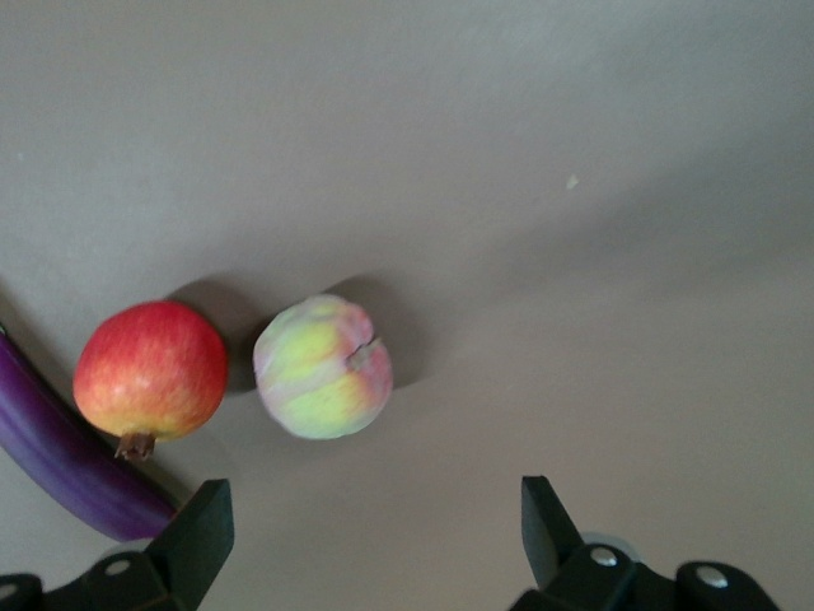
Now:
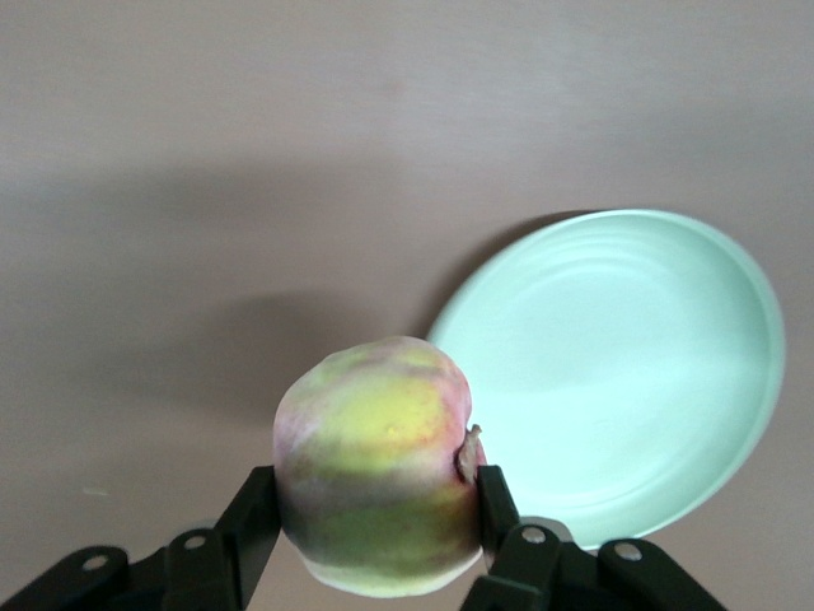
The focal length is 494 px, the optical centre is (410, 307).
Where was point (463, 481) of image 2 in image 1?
moved
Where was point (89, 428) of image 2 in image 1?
[582, 85]
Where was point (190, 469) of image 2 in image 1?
[688, 110]
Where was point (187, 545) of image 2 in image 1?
on the gripper
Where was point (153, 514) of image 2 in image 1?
[651, 182]
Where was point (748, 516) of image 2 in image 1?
out of view
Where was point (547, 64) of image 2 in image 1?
out of view
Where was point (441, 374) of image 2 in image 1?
moved
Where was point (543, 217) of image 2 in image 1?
out of view
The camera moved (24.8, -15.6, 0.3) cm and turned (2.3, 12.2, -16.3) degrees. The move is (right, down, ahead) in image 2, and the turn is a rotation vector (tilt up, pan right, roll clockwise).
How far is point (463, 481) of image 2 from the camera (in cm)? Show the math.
Match in image 1: it moved, so can't triangulate
Estimated depth ≈ 13.4 cm
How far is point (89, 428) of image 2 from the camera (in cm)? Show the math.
Match in image 1: (582, 85)
Lens distortion: small
Without the rotation = (582, 85) rotated by (-2.3, -12.2, 16.3) degrees = (518, 159)
Parallax in x = 518 − 89 = 429 px
Pixels from centre = 518 − 410 = 108 px
Depth = (focal length × move right − pixels from centre × move ahead) / parallax = (494 × 24.8 − 108 × 0.3) / 429 = (12251.2 − 32.4) / 429 = 12218.8 / 429 = 28.5 cm
